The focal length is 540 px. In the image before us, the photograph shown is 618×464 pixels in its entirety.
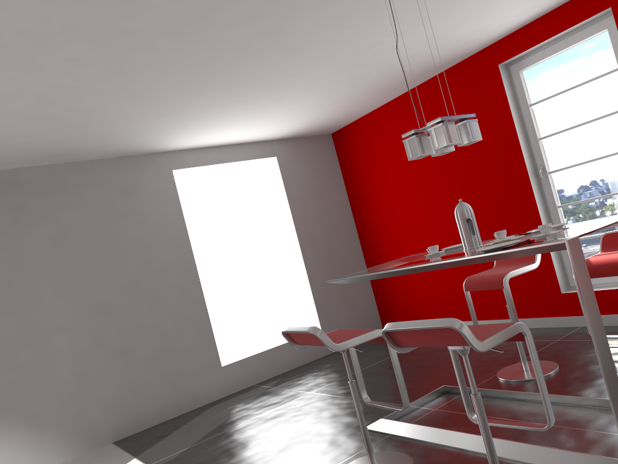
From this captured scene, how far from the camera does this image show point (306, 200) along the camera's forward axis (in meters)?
6.45

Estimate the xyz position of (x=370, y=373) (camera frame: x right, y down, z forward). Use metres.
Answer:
(0.56, 1.29, 4.88)

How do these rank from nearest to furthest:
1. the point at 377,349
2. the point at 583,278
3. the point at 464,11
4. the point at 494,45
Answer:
the point at 583,278, the point at 464,11, the point at 494,45, the point at 377,349

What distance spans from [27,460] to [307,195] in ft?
12.7

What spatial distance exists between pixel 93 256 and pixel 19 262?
2.02 ft

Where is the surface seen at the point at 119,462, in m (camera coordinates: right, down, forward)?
(-1.48, 1.80, 4.18)

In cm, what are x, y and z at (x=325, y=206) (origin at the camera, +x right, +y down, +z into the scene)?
(20, -32, 660)

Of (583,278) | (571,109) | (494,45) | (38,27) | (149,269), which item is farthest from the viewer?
(149,269)

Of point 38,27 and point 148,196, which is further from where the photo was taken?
point 148,196

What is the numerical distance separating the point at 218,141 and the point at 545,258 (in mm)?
3431

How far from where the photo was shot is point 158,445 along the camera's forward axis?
4.36 metres

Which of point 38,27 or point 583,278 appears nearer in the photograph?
point 583,278

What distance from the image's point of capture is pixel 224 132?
5.41 meters

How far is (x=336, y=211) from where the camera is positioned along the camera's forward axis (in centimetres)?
667

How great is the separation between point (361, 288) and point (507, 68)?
3071mm

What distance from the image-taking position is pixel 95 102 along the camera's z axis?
3739mm

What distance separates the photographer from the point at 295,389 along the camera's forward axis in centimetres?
502

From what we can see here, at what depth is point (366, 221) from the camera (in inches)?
260

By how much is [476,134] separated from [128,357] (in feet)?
12.3

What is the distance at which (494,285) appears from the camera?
12.0 feet

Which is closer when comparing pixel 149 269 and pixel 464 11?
pixel 464 11

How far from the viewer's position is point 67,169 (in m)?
5.02

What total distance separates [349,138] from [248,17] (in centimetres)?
362
